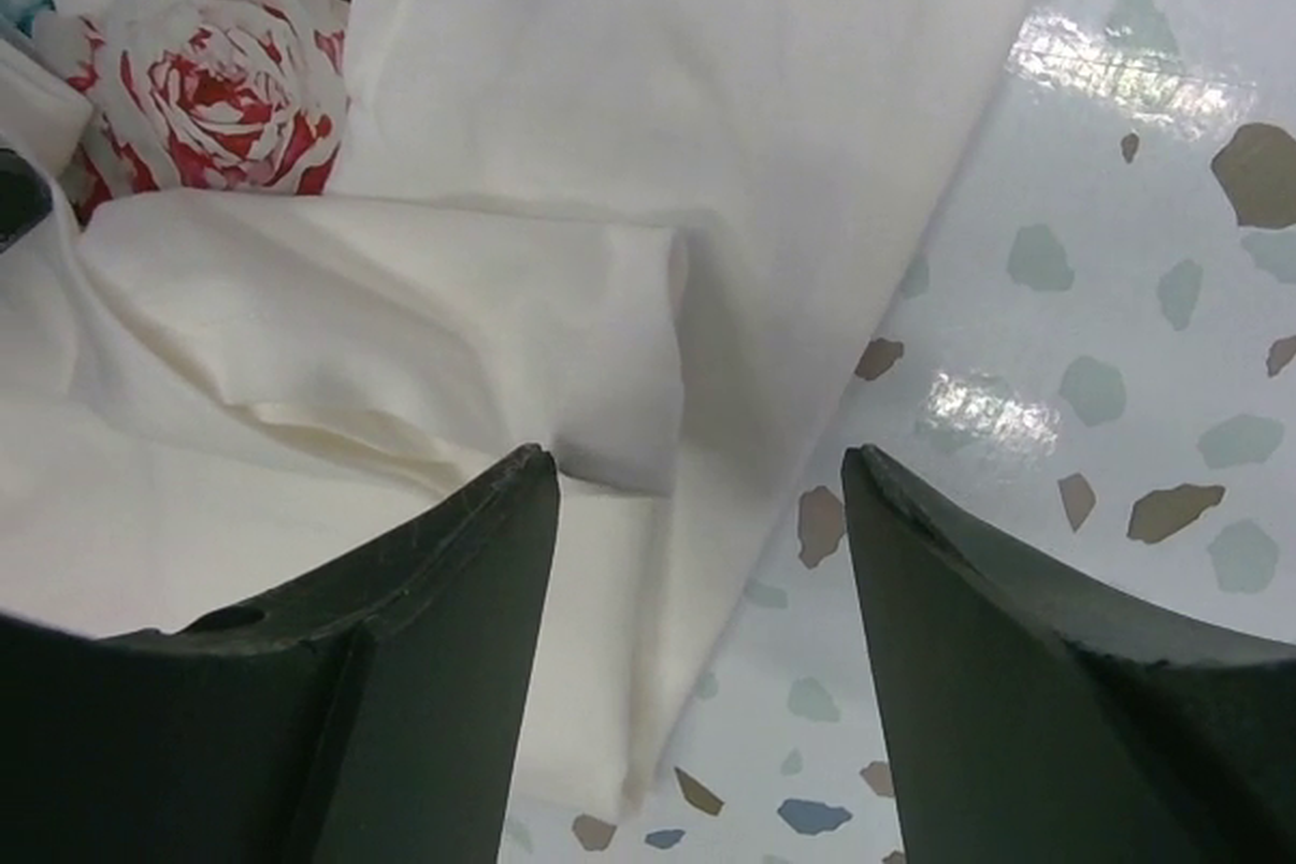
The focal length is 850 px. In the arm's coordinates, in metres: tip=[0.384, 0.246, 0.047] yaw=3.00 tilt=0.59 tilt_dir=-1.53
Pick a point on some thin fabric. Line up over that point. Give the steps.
Thin fabric: pixel (671, 78)
Spot straight below the gripper: (717, 398)
Error right in the picture ~ -0.008 m
Error up in the picture ~ 0.065 m
Picture right, in the arm's axes = (cos(yaw), sin(yaw)) = (cos(3.00), sin(3.00)) = (-0.990, 0.141)
Picture up, in the arm's axes = (-sin(yaw), cos(yaw)) = (-0.141, -0.990)
Move = error right * picture right + error up * picture up = -0.008 * (-0.990, 0.141) + 0.065 * (-0.141, -0.990) = (-0.001, -0.065) m
New position = tip + move = (0.384, 0.246) + (-0.001, -0.065) = (0.383, 0.181) m
Length of the move = sqrt((-0.001)**2 + (-0.065)**2) = 0.065 m
Already lined up (within 0.02 m)? 0.065 >= 0.02, so no
